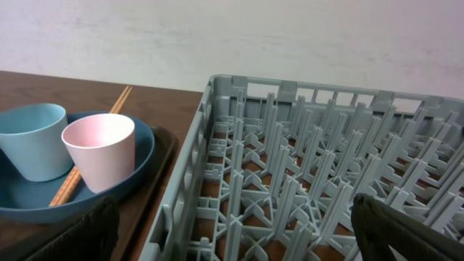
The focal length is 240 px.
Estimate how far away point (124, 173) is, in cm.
28.6
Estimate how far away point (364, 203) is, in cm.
8.2
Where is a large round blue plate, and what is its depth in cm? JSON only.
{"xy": [26, 196], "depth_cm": 28.6}
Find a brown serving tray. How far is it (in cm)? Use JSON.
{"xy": [15, 230], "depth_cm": 25.1}
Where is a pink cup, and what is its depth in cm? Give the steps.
Position in the image: (98, 138)
Endpoints: (90, 116), (123, 179)
Size in pixels = √((123 − 90)² + (179 − 116)²) = 71 px
Actual size ≈ 9.0 cm
Distance from the camera = focal length × actual size / size in pixels = 240 × 9.0 / 71 = 30.4 cm
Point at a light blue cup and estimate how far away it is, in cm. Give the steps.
Position in the image: (32, 123)
Endpoints: (30, 105), (39, 181)
Size in pixels = √((39 − 30)² + (181 − 105)²) = 77 px
Actual size ≈ 9.8 cm
Distance from the camera = focal length × actual size / size in pixels = 240 × 9.8 / 77 = 30.5 cm
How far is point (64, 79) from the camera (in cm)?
61.3
